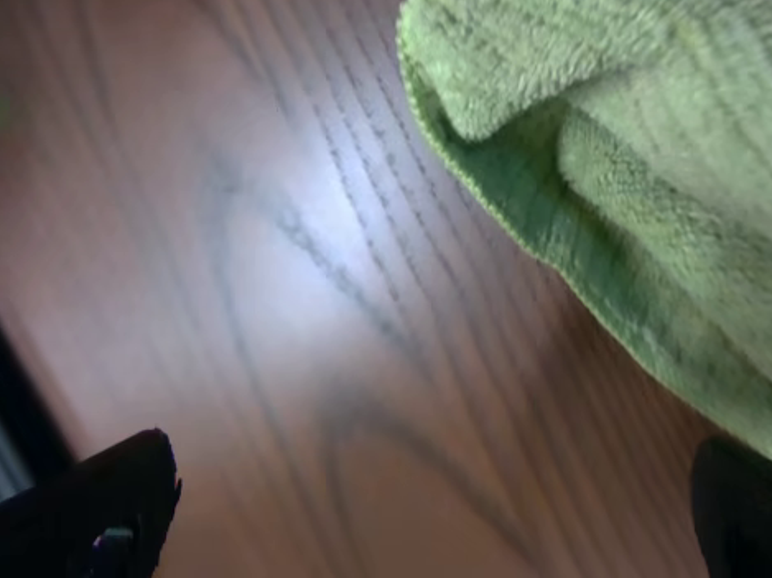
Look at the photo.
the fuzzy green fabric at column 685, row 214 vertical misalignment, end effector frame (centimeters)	3 up
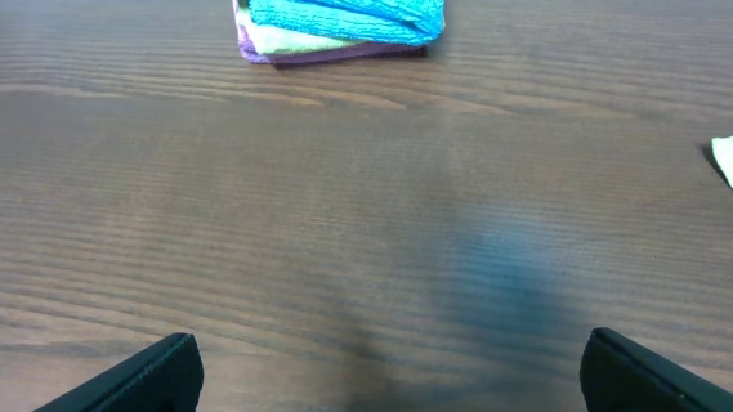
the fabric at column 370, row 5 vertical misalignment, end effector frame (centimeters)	7 up
